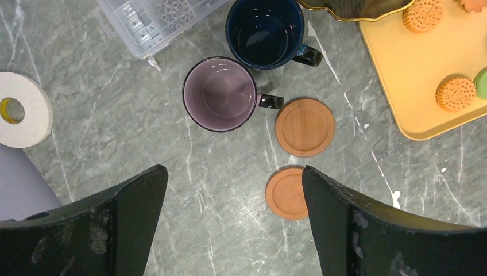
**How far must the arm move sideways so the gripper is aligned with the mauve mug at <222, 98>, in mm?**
left: 26

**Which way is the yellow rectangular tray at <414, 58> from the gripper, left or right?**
right

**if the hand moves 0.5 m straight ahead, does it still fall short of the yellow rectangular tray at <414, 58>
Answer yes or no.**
no

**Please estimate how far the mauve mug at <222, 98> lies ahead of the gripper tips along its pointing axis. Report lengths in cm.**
20.3

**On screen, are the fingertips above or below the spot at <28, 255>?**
above

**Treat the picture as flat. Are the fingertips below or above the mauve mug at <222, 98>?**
below

